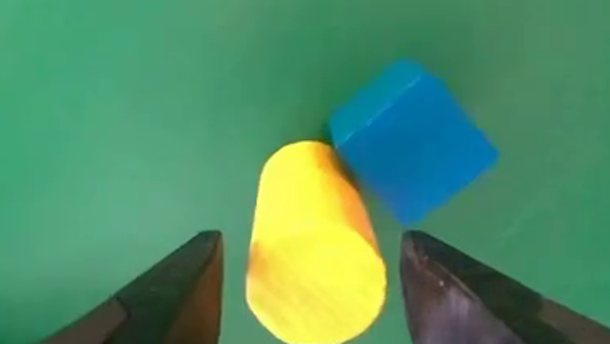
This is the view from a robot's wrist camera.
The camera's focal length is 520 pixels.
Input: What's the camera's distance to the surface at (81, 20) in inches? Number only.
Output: 5.9
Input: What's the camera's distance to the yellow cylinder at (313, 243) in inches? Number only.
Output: 4.3
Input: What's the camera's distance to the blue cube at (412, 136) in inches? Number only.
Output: 5.3
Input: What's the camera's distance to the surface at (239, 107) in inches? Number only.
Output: 6.3
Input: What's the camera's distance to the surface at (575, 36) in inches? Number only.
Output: 6.2
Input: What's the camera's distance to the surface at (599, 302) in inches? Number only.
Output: 7.4
